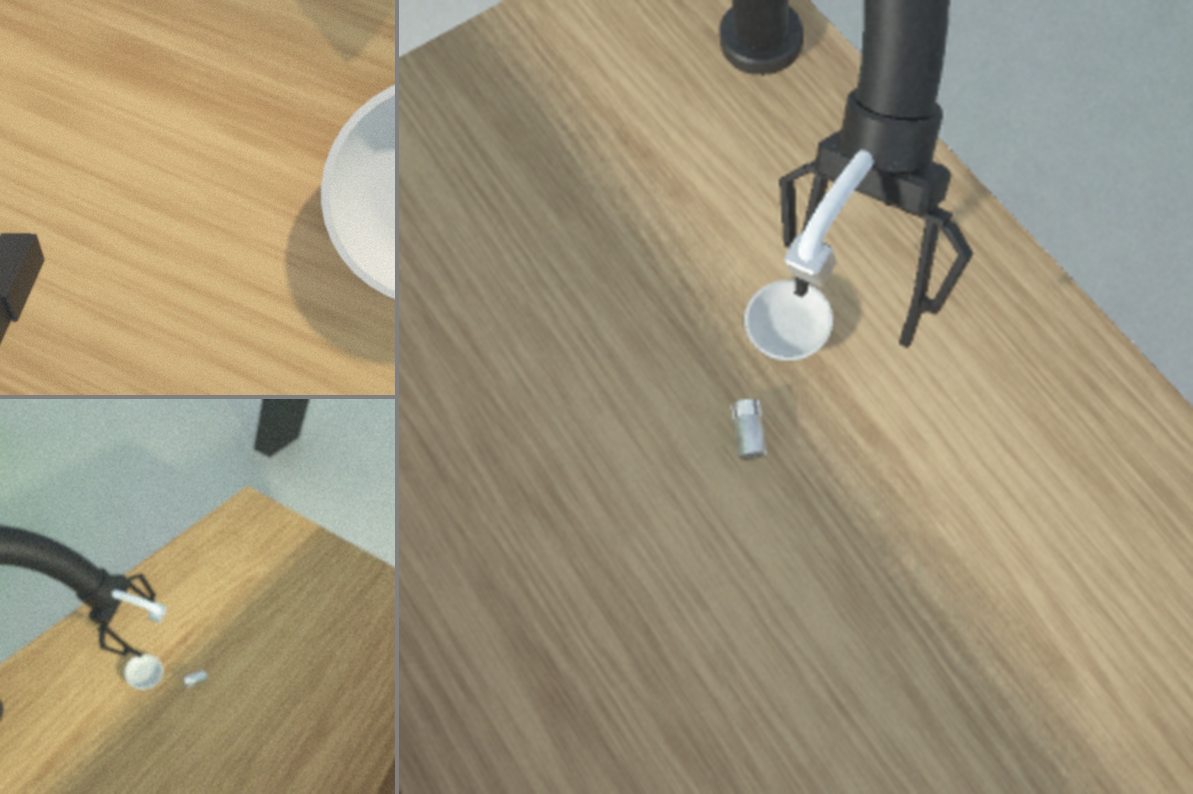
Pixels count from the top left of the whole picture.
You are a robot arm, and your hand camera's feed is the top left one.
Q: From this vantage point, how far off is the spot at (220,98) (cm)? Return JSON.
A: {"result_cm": 19.9}
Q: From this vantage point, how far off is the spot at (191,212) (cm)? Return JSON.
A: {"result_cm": 20.9}
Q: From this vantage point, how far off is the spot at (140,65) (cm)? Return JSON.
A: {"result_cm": 20.6}
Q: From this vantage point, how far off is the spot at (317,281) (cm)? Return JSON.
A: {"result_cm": 19.9}
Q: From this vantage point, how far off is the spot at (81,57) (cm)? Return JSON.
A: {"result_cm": 21.2}
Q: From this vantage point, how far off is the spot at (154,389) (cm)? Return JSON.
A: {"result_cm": 22.6}
